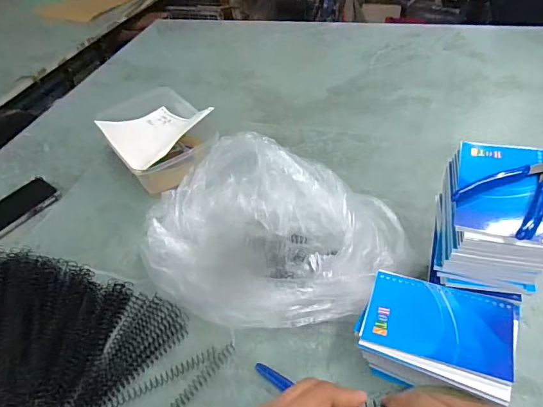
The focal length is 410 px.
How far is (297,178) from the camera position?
52.6cm

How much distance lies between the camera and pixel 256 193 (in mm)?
583

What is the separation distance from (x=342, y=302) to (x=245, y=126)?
463 millimetres

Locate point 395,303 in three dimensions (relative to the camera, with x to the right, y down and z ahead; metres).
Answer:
(0.124, 0.101, 0.408)

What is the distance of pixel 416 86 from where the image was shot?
0.863m

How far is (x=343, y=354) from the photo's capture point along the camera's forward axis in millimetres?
469

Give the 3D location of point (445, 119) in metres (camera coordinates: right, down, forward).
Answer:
(0.324, -0.157, 0.758)

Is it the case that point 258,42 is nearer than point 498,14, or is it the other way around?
point 258,42

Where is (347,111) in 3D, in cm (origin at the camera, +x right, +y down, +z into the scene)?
(15.5, -18.6, 82.6)

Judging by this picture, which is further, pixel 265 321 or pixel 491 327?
pixel 265 321

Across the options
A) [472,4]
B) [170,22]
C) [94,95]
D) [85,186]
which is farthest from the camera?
[472,4]

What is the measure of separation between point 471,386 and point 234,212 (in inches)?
14.14

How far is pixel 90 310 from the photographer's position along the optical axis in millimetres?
515

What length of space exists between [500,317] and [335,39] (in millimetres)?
853

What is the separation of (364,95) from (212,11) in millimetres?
1697

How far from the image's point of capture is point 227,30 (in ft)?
3.907

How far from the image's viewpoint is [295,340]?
48.6cm

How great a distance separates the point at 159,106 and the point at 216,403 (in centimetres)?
59.5

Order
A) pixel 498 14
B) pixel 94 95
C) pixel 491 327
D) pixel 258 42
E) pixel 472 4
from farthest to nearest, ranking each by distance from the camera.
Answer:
pixel 472 4, pixel 498 14, pixel 258 42, pixel 94 95, pixel 491 327

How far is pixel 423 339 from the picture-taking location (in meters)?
0.382

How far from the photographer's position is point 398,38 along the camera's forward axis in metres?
1.018

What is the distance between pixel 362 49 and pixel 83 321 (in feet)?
2.784
